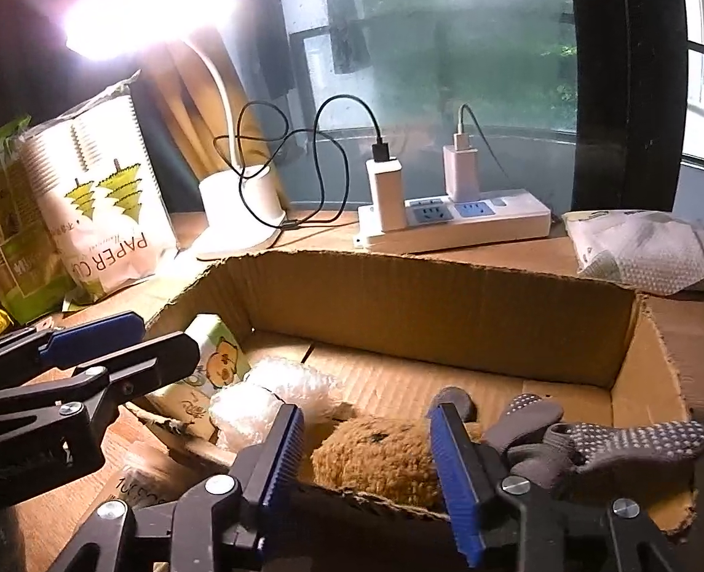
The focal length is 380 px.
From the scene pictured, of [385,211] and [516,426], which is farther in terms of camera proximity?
[385,211]

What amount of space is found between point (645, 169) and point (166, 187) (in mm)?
659

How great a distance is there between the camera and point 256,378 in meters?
0.191

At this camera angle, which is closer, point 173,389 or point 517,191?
point 173,389

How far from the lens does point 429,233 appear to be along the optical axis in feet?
1.107

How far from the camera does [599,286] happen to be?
6.38 inches

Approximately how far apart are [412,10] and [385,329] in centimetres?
41.0

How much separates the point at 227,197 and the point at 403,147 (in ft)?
0.817

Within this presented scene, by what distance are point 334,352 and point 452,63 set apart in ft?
1.290

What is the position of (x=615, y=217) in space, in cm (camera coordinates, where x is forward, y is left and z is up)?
(28.8, -24.4, 6.9)

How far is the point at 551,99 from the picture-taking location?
1.294 feet

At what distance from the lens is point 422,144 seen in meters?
0.491

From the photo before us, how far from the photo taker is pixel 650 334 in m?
0.135

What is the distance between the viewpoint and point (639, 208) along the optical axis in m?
0.372

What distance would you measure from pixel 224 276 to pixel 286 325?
5.6cm

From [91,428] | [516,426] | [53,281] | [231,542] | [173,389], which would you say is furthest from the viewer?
[53,281]

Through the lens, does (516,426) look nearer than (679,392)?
No

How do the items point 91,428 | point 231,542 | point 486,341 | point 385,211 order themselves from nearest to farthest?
1. point 231,542
2. point 91,428
3. point 486,341
4. point 385,211

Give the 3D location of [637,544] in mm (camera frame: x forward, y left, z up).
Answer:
(45, -57, -50)

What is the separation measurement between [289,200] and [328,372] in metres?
0.292

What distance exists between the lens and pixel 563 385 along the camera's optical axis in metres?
0.190

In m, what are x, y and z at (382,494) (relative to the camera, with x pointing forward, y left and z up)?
(0.122, -0.010, -0.075)

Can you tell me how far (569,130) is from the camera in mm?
408
